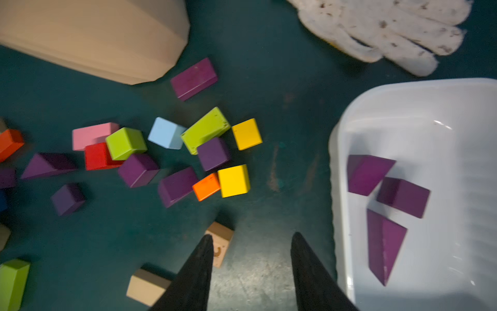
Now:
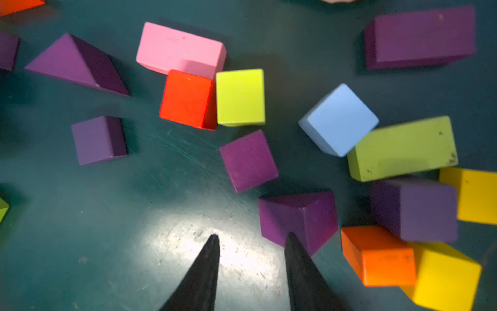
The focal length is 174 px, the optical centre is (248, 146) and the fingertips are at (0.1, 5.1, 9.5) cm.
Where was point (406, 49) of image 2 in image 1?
[188, 87]
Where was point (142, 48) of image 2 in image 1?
[74, 142]
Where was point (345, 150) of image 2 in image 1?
[178, 144]
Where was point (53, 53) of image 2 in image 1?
[31, 166]
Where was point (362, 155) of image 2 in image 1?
[188, 142]
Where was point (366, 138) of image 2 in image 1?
[186, 133]
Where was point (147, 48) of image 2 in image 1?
[76, 141]
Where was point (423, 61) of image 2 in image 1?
[200, 87]
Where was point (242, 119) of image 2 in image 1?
[121, 153]
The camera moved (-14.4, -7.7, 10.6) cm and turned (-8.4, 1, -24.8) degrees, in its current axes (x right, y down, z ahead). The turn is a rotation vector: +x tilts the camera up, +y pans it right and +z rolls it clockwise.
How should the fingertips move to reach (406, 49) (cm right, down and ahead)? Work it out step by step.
Same point in image 1: (188, 87)
Lens distortion: small
Corrected for the turn = (188, 87) rotated by (8.4, -1, 24.8) degrees = (219, 35)
Shift in x = 219 - 406 = -187 px
Pixels from centre = 219 - 248 = -29 px
Depth = (focal length * move right - pixels from centre * move ahead) / shift = (174 * (-14.4) - (-29) * 10.6) / (-187) = (-2505.6 - (-307.4)) / (-187) = -2198.2 / (-187) = 11.8 cm
Right of the camera ≈ 10.8 cm
Down from the camera ≈ -6.1 cm
From the fingertips = (right, down, depth) - fingertips = (10.8, -6.1, 11.8) - (0.1, 5.1, 9.5) = (10.7, -11.2, 2.3) cm
Is that point where the fingertips would close? no
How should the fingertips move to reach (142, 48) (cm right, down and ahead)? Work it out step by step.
Same point in image 1: (74, 142)
Lens distortion: small
Corrected for the turn = (74, 142) rotated by (8.4, -1, 24.8) degrees = (84, 38)
Shift in x = 84 - 142 = -58 px
Pixels from centre = 84 - 248 = -164 px
Depth = (focal length * move right - pixels from centre * move ahead) / shift = (174 * (-14.4) - (-164) * 10.6) / (-58) = (-2505.6 - (-1738.4)) / (-58) = -767.2 / (-58) = 13.2 cm
Right of the camera ≈ -8.0 cm
Down from the camera ≈ -6.9 cm
From the fingertips = (right, down, depth) - fingertips = (-8.0, -6.9, 13.2) - (0.1, 5.1, 9.5) = (-8.1, -12.0, 3.7) cm
Is that point where the fingertips would close? no
